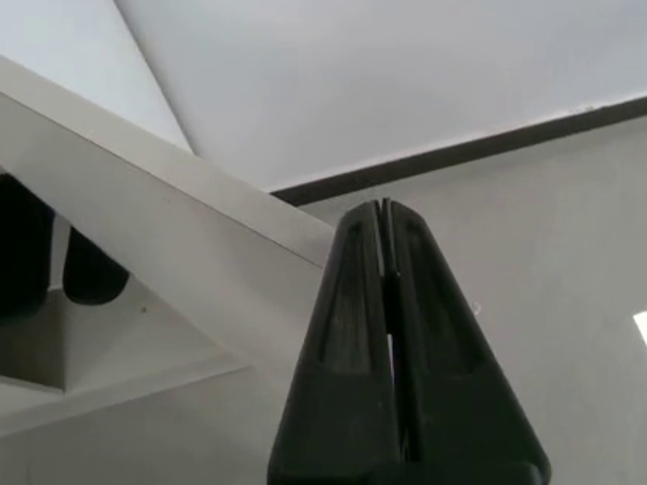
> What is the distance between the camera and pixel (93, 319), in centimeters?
Close to 86 centimeters.
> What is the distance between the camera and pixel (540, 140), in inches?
The camera is 44 inches from pixel (540, 140).
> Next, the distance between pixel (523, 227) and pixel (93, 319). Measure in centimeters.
Close to 85 centimeters.
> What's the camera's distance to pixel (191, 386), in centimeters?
It's 99 centimeters away.
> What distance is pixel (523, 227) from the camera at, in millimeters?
It's roughly 1056 millimeters from the lens.
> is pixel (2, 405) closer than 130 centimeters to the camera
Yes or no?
Yes.
